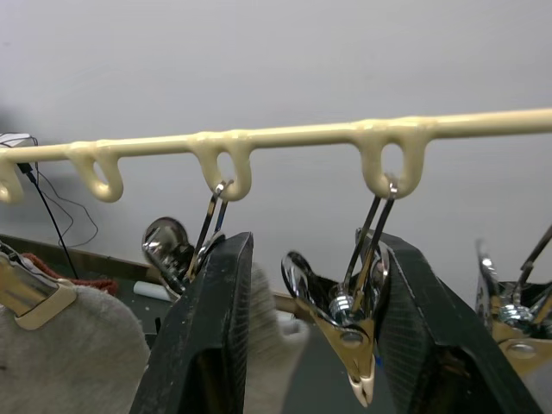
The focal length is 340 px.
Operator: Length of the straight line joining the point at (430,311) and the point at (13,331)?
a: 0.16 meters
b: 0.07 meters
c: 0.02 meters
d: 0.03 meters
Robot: a
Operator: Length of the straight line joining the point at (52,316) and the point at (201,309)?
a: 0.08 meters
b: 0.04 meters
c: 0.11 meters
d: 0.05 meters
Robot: c
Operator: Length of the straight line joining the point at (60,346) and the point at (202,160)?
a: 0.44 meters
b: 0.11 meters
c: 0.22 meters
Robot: b
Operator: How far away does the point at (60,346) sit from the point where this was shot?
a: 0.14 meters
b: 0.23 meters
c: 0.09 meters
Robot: a
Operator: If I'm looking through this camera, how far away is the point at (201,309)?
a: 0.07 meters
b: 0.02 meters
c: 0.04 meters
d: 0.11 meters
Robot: a
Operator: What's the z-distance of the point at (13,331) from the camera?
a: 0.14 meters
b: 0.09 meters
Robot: a
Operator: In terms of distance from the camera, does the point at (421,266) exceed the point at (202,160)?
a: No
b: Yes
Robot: a
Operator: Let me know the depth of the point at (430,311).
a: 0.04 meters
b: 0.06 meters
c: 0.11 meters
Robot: b
